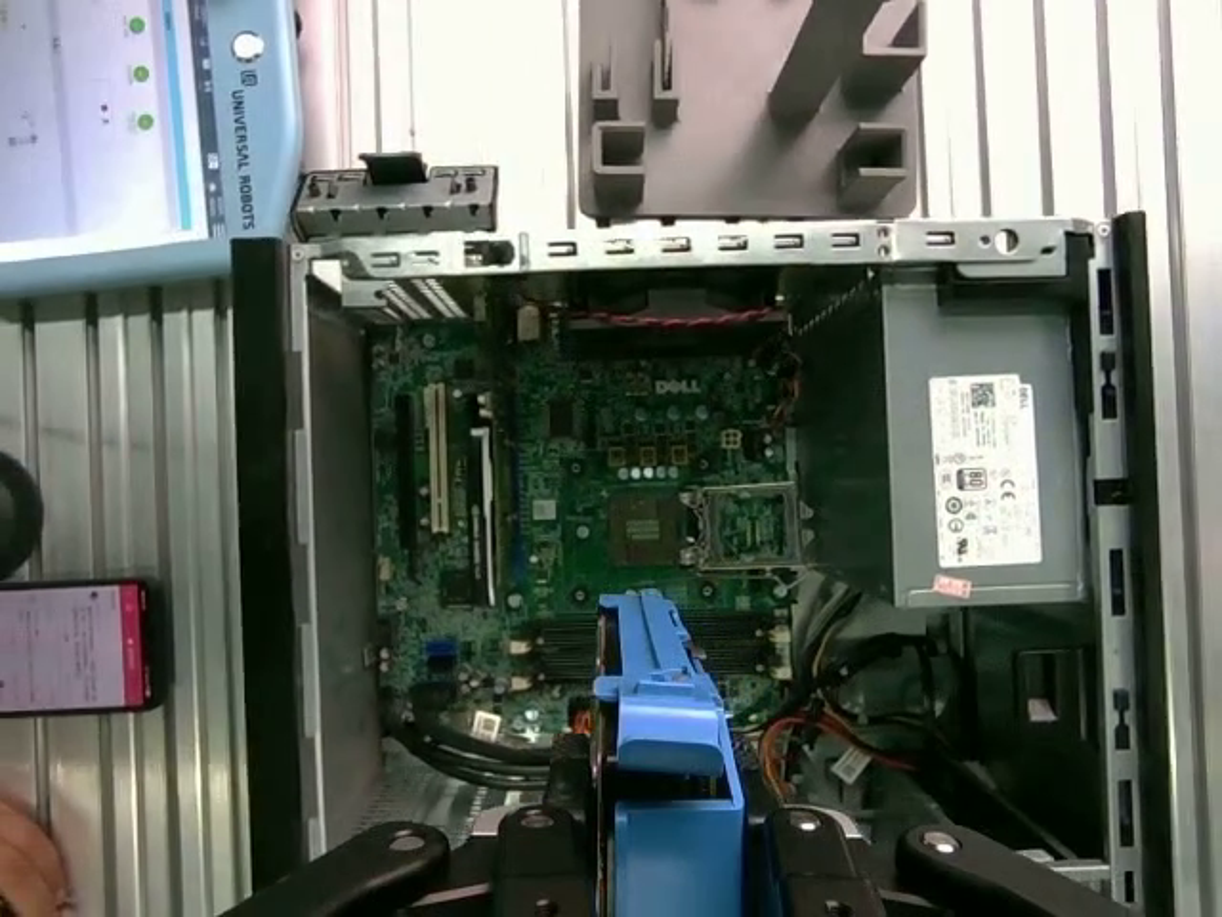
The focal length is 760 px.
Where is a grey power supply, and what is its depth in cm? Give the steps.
Location: (976, 459)
Opposite edges: (938, 271), (941, 603)
Size in pixels = √((941 − 938)² + (603 − 271)²) = 332 px
Actual size ≈ 13.5 cm
Distance from the camera = focal length × actual size / size in pixels = 760 × 13.5 / 332 = 30.9 cm
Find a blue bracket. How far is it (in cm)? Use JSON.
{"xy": [659, 725], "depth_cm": 12.7}
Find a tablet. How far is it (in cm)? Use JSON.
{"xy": [113, 113], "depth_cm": 43.3}
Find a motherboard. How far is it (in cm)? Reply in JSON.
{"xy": [592, 497], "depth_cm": 44.6}
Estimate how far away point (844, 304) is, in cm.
35.3
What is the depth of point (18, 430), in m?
0.461
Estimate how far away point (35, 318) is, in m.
0.462
